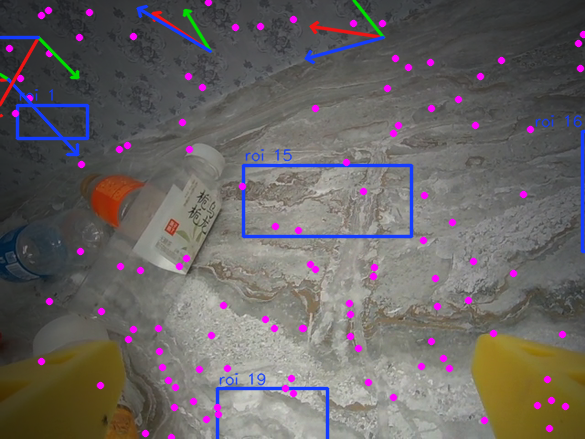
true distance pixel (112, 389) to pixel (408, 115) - 0.34m
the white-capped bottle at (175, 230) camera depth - 0.32m
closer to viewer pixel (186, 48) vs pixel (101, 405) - pixel (101, 405)
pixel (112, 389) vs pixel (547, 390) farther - pixel (112, 389)
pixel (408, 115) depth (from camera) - 0.35m
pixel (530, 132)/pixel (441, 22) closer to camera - pixel (530, 132)
